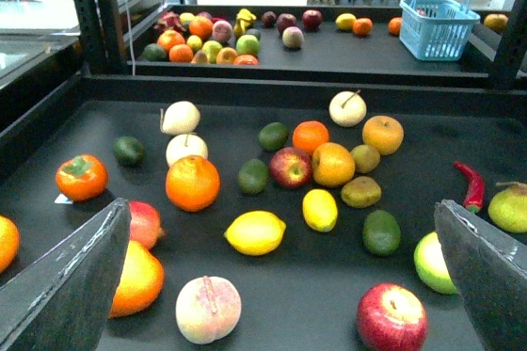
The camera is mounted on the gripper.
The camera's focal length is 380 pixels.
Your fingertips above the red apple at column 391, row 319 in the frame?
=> Yes.
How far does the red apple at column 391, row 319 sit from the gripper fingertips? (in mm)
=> It's 447mm.
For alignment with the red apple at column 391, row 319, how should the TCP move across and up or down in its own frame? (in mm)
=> You'd move 165mm to the right and 362mm down.
